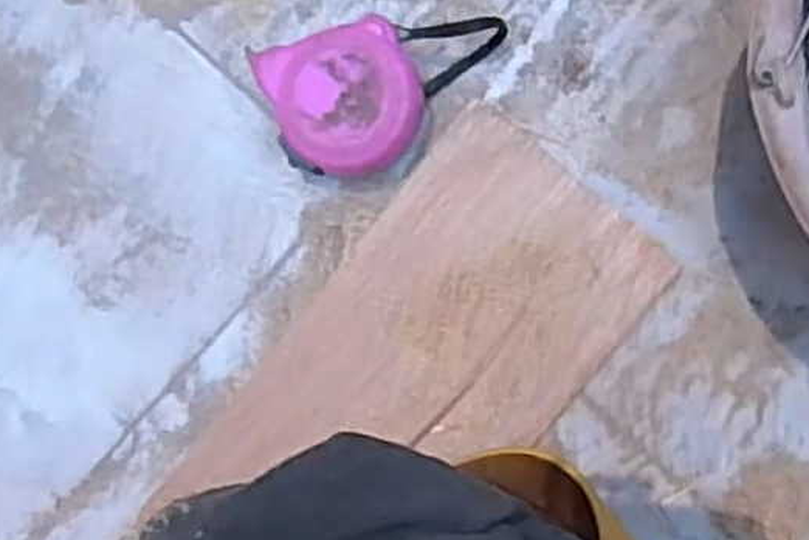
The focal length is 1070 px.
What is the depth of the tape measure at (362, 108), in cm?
57.8
